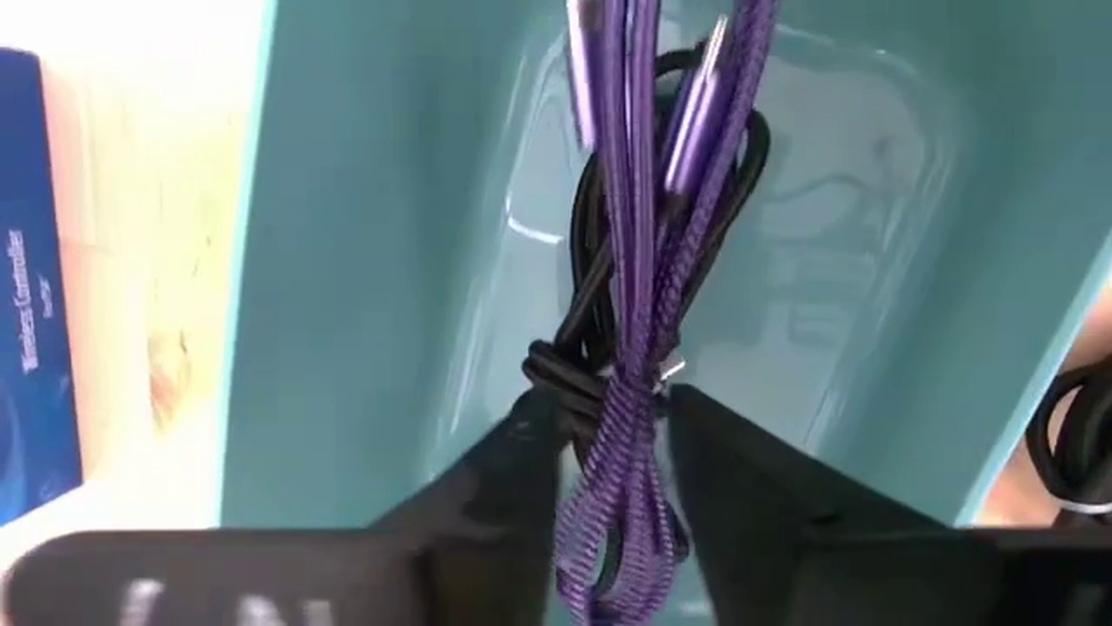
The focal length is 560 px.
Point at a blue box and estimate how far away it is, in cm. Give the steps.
Position in the image: (40, 449)
Endpoints: (40, 73), (40, 505)
Span in the image = 505 - 73 = 432 px
Real span ≈ 16.5 cm
Distance = focal length · real span / span in the image = 560 · 16.5 / 432 = 21.4 cm
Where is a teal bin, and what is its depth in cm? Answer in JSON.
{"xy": [881, 322], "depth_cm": 15.5}
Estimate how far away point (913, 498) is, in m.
0.13
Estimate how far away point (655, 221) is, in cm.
10.5
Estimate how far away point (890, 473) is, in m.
0.14
